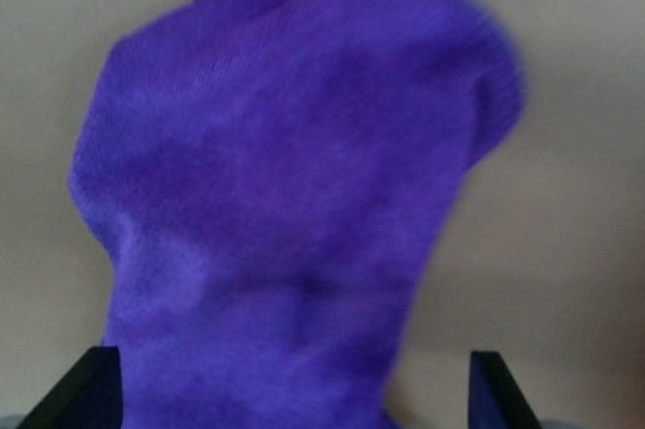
In the plane perpendicular to the gripper's axis, the tool must move to align with the cloth seen at <291, 222> by 0.006 m to the left and 0.029 m up.
The cloth seen at <291, 222> lies ahead of the gripper tips, along the gripper axis, by 0.045 m.
